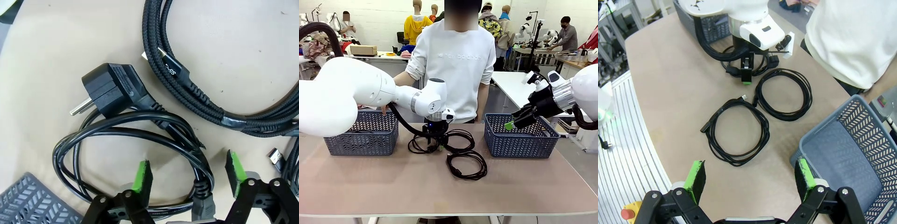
From the viewpoint, the point at x=133, y=127 is farther than the round black plug @ x=112, y=89 by approximately 4 cm.
From the viewpoint, the point at x=152, y=74 is farther than the point at x=157, y=22 by approximately 2 cm.
From the viewpoint, the point at x=26, y=124 is farther than the point at x=259, y=112 by approximately 5 cm.
The depth of the point at x=96, y=98 is 10 cm.
Going straight from the point at x=152, y=74 to the round black plug @ x=112, y=89 covers 4 cm.
The estimated depth of the point at x=214, y=11 from the camera is 10 cm.
